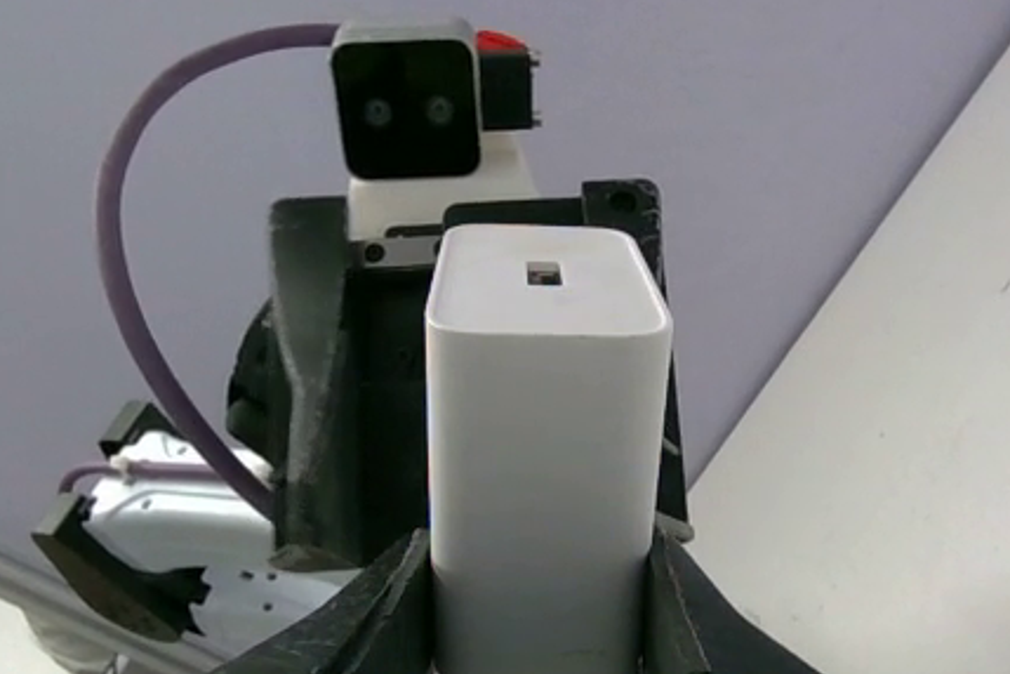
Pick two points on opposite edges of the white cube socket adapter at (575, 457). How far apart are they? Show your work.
Physical size ≈ 3.0 cm
Edges: (429, 457), (660, 457)
Size in pixels = 660 − 429 = 231 px
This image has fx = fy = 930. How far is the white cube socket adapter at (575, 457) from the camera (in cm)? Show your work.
Depth = focal length × physical size ÷ size in pixels = 930 × 3.0 ÷ 231 = 12.1 cm
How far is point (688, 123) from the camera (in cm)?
77.0
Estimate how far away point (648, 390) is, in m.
0.12
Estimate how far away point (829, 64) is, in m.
0.77
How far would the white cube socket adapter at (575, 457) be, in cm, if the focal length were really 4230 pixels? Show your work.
Depth = focal length × physical size ÷ size in pixels = 4230 × 3.0 ÷ 231 = 54.9 cm
